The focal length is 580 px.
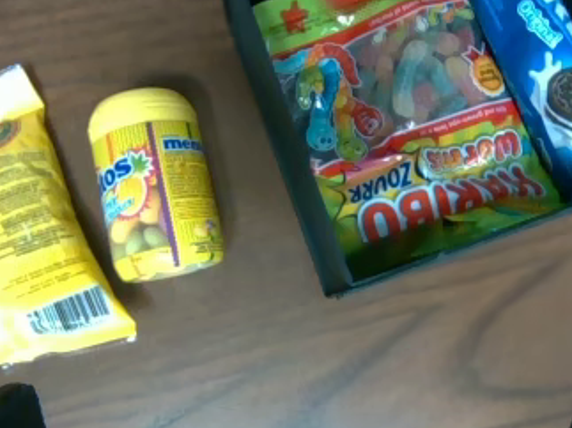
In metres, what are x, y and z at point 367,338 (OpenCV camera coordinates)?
(0.046, 0.070, 0.324)

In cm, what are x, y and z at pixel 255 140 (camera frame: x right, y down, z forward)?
(-1.8, -4.3, 34.1)

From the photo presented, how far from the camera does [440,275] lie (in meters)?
0.330

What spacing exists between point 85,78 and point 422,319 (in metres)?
0.243

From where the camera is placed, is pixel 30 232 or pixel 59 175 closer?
pixel 30 232

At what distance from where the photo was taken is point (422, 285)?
0.329 metres

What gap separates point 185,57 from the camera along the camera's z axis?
34.9 cm

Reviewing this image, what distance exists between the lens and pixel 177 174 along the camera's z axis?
28.3 cm

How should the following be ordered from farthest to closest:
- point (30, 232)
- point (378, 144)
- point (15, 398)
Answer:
point (378, 144) > point (30, 232) > point (15, 398)

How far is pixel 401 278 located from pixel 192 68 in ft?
0.578

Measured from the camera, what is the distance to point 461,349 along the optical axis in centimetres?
32.4

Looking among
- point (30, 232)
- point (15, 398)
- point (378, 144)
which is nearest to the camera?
point (15, 398)

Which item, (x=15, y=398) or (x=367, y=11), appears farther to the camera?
(x=367, y=11)

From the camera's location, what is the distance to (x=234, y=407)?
316mm

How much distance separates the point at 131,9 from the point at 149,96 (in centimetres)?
9.6

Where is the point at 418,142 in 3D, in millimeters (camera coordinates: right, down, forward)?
(71, -38, 307)

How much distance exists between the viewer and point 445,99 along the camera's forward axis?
0.320 metres

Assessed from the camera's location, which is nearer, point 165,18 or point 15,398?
point 15,398

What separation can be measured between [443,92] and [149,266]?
185mm

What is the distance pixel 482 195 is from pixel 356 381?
12.3 cm

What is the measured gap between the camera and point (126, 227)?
278 mm

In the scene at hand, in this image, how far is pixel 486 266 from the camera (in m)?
0.332

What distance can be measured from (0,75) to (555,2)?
1.040 feet
